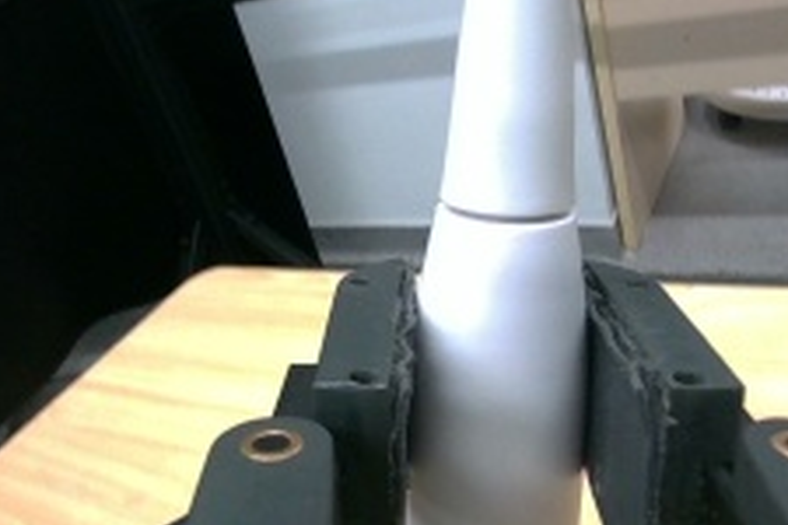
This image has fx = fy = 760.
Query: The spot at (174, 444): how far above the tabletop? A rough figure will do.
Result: 0 mm
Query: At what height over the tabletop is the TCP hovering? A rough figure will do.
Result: 185 mm
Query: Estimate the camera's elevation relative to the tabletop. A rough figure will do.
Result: 249 mm
